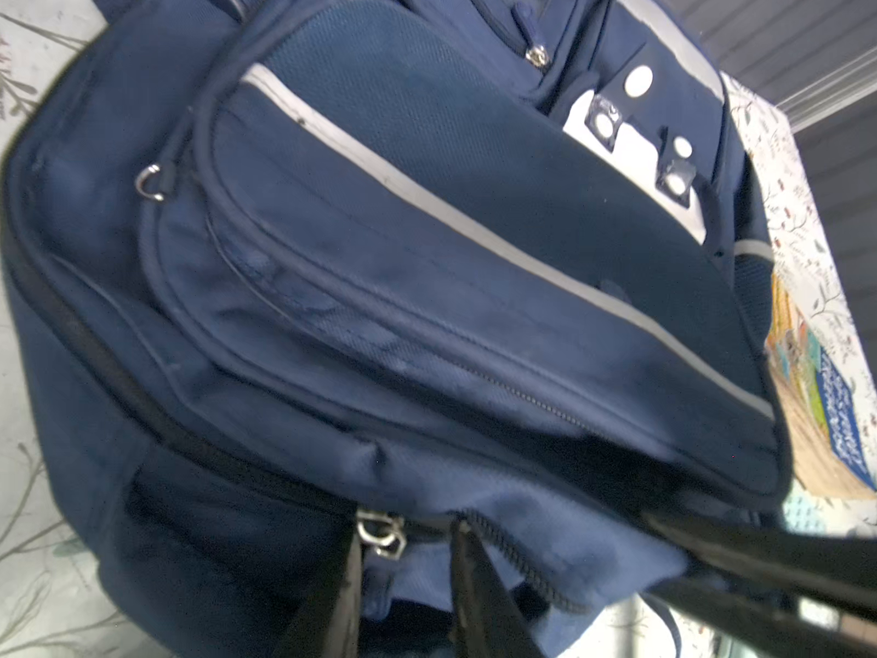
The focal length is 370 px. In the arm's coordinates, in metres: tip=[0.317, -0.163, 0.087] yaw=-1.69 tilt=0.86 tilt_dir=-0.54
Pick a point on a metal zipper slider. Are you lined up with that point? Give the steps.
Metal zipper slider: pixel (379, 528)
Spot straight below the gripper: (400, 541)
Offset right in the image: about -0.009 m
Offset up in the image: about 0.004 m
Image right, in the arm's axes = (cos(yaw), sin(yaw)) = (cos(-1.69), sin(-1.69)) = (-0.119, -0.993)
Image up, in the arm's axes = (-sin(yaw), cos(yaw)) = (0.993, -0.119)
Move = offset right * image right + offset up * image up = -0.009 * (-0.119, -0.993) + 0.004 * (0.993, -0.119) = (0.005, 0.008) m
Goal = tip + move = (0.317, -0.163) + (0.005, 0.008) = (0.322, -0.155) m
Length of the move = sqrt(0.005^2 + 0.008^2) = 0.009 m
Lined up (within 0.02 m)? 0.009 < 0.02, so yes
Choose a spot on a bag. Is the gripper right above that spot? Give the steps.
Bag: pixel (412, 300)
Spot straight below the gripper: (400, 541)
Offset right in the image: about -0.003 m
Offset up in the image: about 0.056 m
Image right, in the arm's axes = (cos(yaw), sin(yaw)) = (cos(-1.69), sin(-1.69)) = (-0.119, -0.993)
Image up, in the arm's axes = (-sin(yaw), cos(yaw)) = (0.993, -0.119)
Move = offset right * image right + offset up * image up = -0.003 * (-0.119, -0.993) + 0.056 * (0.993, -0.119) = (0.056, -0.004) m
Goal = tip + move = (0.317, -0.163) + (0.056, -0.004) = (0.373, -0.167) m
Length of the move = sqrt(0.056^2 + (-0.004)^2) = 0.056 m
Lined up (within 0.02 m)? 0.056 >= 0.02, so no
